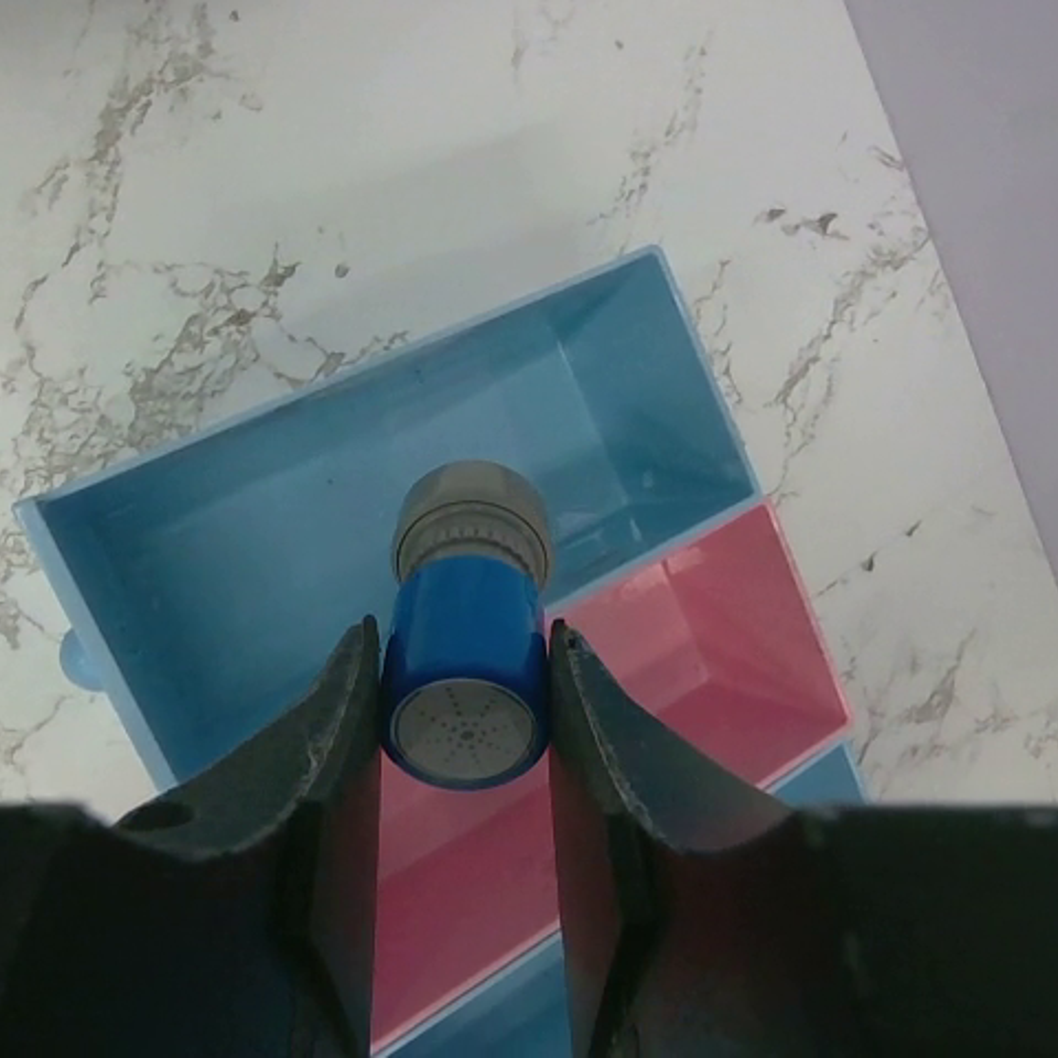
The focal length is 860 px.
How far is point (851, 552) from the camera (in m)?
0.339
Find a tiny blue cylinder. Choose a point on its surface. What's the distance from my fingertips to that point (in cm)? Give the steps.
Where the fingertips would meet: at (469, 651), depth ≈ 14.9 cm
Tiny blue cylinder: at (468, 618), depth ≈ 13.5 cm
Ahead = object depth − fingertip depth = 13.5 − 14.9 = -1.4 cm
Right of the fingertips ≈ 0.0 cm
Down from the fingertips ≈ -0.7 cm
Distance = √(ahead² + right² + down²) = √((-1.4)² + 0.0² + (-0.7)²) = 1.6 cm
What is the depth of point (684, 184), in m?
0.308
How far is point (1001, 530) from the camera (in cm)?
36.6
